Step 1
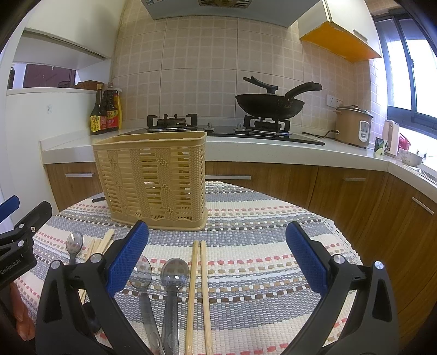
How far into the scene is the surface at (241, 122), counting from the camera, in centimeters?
Roughly 97 centimetres
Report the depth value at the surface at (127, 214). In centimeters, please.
Roughly 26 centimetres
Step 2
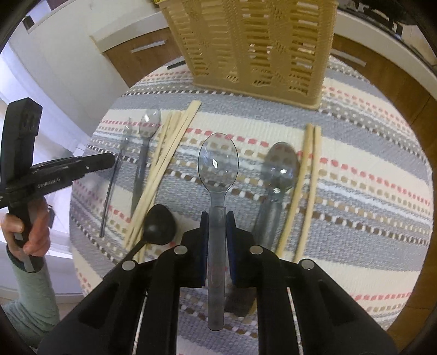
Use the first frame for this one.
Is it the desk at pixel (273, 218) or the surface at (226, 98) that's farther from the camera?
The surface at (226, 98)
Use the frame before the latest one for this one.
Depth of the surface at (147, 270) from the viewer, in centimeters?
Roughly 18 centimetres
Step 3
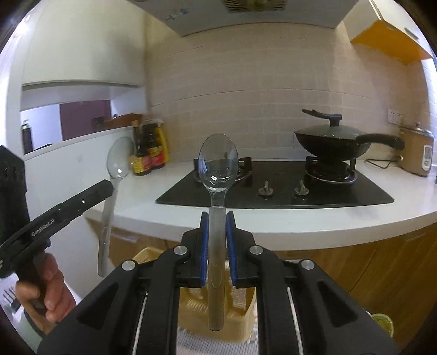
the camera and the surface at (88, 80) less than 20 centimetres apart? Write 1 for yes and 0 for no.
0
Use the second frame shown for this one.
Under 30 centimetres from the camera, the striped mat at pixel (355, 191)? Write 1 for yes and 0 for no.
1
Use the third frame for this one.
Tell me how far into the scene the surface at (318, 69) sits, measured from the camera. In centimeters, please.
Roughly 61 centimetres
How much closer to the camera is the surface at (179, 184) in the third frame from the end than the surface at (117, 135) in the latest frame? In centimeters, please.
47 centimetres
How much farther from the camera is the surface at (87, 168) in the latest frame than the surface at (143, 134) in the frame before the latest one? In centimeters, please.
33 centimetres
